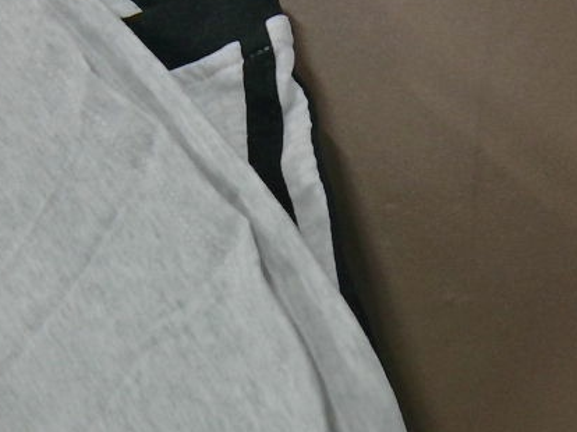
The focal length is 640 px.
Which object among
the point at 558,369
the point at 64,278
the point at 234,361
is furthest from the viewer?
the point at 64,278

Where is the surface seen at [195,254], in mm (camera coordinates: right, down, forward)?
(-31, 13, 218)

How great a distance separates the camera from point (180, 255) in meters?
0.220

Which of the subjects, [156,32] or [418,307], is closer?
[418,307]

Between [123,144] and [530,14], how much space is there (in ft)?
0.458

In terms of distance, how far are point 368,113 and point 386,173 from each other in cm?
2.1

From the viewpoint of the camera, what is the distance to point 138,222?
22.6cm

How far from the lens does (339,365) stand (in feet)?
0.662

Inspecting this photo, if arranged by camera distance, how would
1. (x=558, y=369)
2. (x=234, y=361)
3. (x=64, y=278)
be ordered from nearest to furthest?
(x=558, y=369), (x=234, y=361), (x=64, y=278)

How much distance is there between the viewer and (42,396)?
9.29 inches

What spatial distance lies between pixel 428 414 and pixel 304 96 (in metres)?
0.110

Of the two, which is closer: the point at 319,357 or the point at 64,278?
the point at 319,357

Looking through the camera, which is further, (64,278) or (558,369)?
(64,278)

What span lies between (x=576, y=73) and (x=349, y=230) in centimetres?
8.4

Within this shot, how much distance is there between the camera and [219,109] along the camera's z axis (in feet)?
0.714

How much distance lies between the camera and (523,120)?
0.648 feet

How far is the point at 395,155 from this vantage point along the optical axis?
20.8 centimetres

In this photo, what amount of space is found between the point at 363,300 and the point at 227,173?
0.201 ft

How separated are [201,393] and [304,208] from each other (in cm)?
7.2

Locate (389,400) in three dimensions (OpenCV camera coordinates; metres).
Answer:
(0.031, 0.058, 0.197)

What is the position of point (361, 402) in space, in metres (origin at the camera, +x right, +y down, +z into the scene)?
(0.023, 0.059, 0.199)

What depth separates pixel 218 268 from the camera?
8.49 inches

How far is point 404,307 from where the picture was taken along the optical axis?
0.671 ft
